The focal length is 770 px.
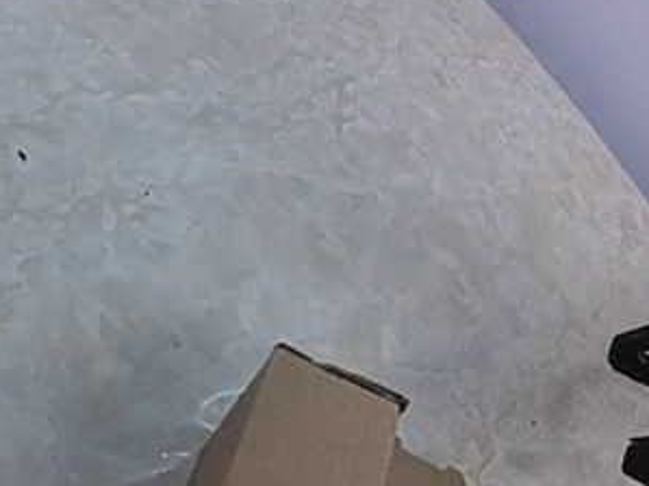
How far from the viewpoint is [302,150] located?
1.524ft

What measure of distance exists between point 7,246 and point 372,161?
9.71 inches

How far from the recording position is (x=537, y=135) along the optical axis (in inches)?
24.83

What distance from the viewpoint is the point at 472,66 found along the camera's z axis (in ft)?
2.110

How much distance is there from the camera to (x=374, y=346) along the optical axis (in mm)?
402

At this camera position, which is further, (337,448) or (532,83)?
(532,83)

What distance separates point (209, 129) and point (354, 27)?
20.2 centimetres

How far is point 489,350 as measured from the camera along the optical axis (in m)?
0.447

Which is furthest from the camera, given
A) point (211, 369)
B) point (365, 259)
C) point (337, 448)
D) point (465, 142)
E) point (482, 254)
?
point (465, 142)

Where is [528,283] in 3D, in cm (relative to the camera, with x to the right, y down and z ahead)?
(13.8, 2.6, 50.6)

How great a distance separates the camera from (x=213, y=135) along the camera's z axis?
43.3 cm

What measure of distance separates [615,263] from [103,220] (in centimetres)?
40.4

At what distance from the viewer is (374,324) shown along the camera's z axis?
411 millimetres

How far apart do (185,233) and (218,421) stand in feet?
0.333

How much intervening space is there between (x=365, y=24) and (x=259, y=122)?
18.3cm

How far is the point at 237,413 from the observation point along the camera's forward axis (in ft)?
0.827

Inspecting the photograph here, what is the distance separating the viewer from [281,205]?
0.428 meters

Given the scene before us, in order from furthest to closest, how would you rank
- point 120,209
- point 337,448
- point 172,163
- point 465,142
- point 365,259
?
point 465,142
point 365,259
point 172,163
point 120,209
point 337,448

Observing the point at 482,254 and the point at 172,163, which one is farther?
the point at 482,254

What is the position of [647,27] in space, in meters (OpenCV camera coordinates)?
(0.329, -0.215, 0.708)

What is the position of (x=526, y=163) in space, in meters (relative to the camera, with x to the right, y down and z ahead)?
(0.160, -0.063, 0.594)

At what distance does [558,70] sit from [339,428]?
0.654 m

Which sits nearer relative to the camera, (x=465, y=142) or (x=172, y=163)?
(x=172, y=163)
